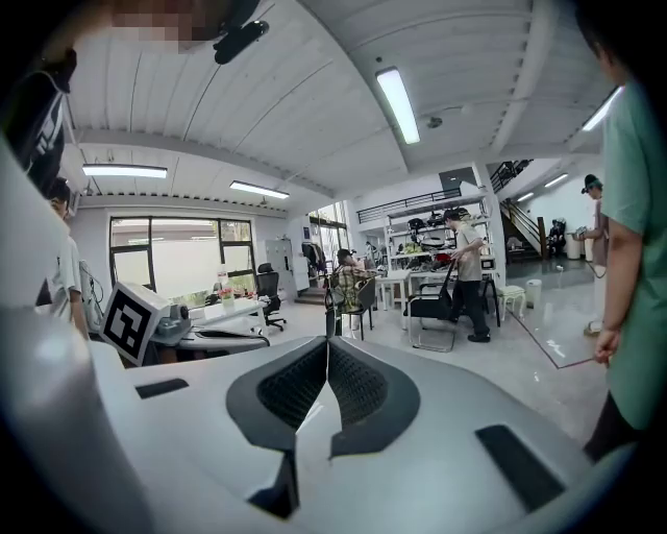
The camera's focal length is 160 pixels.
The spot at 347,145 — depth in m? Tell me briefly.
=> 2.2 meters from the camera.
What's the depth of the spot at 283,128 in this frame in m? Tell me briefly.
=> Roughly 1.7 meters.
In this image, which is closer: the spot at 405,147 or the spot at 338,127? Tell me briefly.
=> Pretty sure it's the spot at 338,127.
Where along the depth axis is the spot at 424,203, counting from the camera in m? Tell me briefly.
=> The depth is 2.5 meters.
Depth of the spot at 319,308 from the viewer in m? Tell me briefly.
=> About 3.7 meters from the camera.
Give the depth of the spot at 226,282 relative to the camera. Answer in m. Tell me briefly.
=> Roughly 3.2 meters from the viewpoint.
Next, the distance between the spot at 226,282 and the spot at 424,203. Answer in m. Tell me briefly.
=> About 4.4 meters apart.
